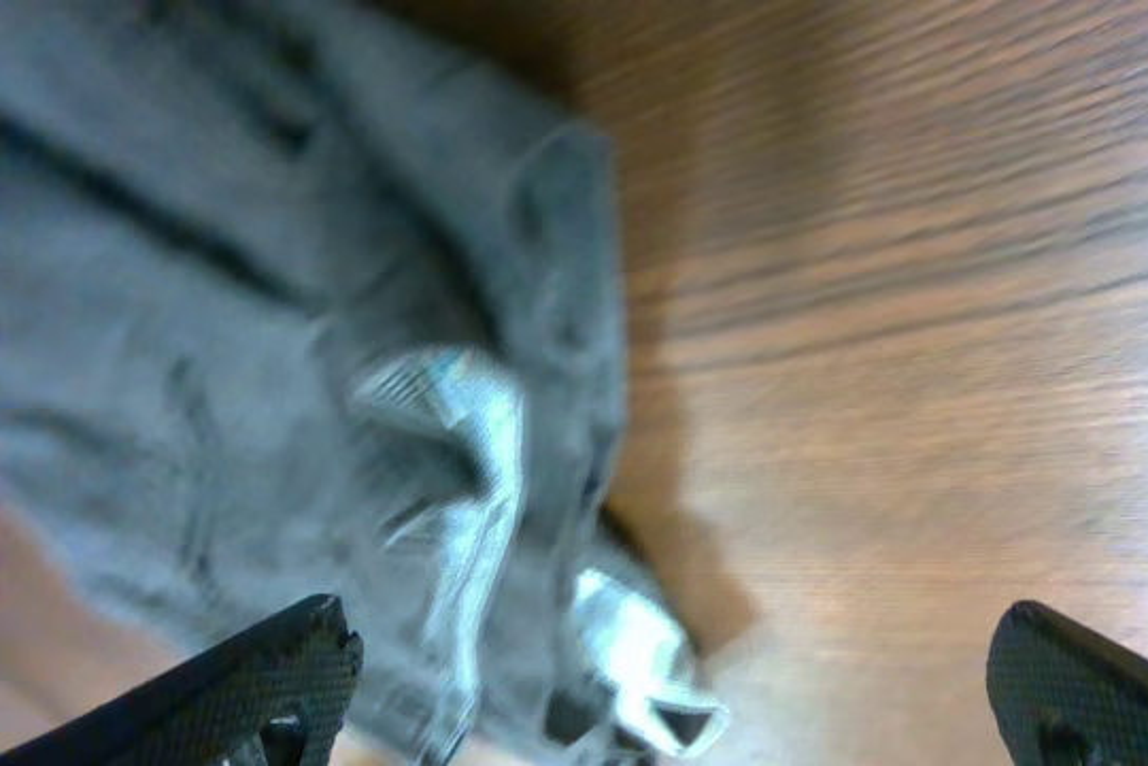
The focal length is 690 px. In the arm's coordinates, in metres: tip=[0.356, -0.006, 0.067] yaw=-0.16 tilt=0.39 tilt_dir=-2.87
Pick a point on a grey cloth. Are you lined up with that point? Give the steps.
Grey cloth: at (302, 203)
Going straight down, the gripper lands at: (797, 353)
Offset right in the picture: about -0.120 m
Offset up in the picture: about 0.025 m
Picture right, in the arm's axes = (cos(yaw), sin(yaw)) = (cos(-0.16), sin(-0.16)) = (0.987, -0.159)
Picture up, in the arm's axes = (-sin(yaw), cos(yaw)) = (0.159, 0.987)
Move = offset right * picture right + offset up * picture up = -0.120 * (0.987, -0.159) + 0.025 * (0.159, 0.987) = (-0.114, 0.044) m
Target = tip + move = (0.356, -0.006) + (-0.114, 0.044) = (0.242, 0.038) m
Distance to move = sqrt((-0.114)^2 + 0.044^2) = 0.122 m
Lined up (within 0.02 m)? 0.122 >= 0.02, so no
